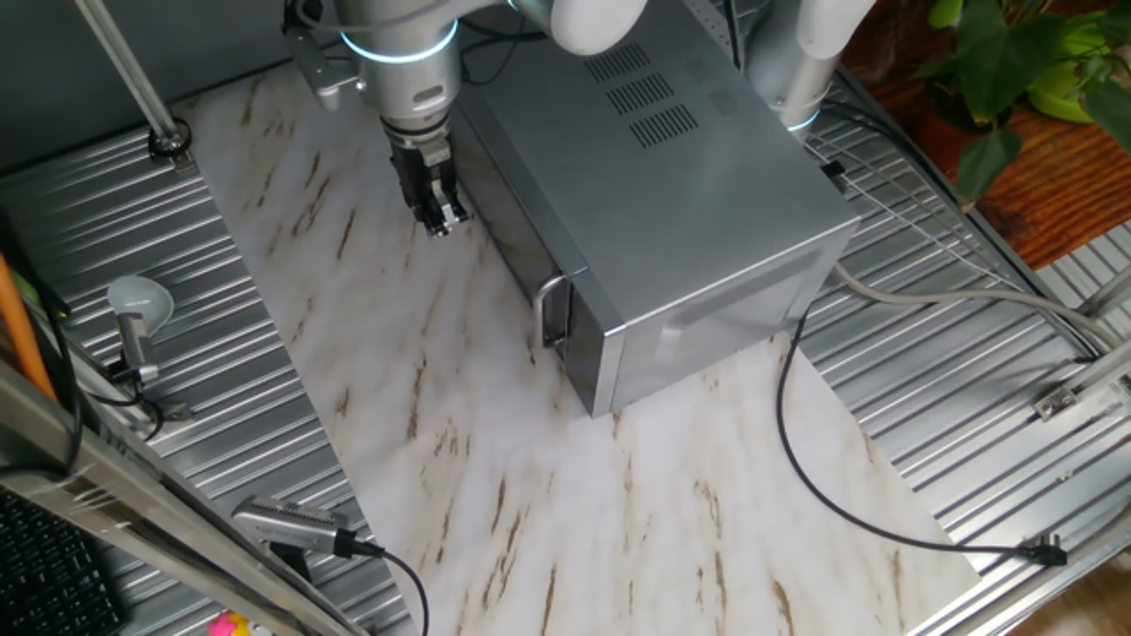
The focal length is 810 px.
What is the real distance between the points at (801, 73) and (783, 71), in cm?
2.1
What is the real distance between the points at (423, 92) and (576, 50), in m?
0.15
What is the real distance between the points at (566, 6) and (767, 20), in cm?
44.0
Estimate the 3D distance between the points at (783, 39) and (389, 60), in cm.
49.7
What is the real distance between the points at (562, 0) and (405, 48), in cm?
14.2
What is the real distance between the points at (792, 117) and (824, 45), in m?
0.12
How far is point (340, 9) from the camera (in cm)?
65.9
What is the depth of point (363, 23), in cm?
65.1
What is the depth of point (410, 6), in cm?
63.9
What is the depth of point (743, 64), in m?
1.04
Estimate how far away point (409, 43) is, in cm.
66.8
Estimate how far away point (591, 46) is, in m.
0.65
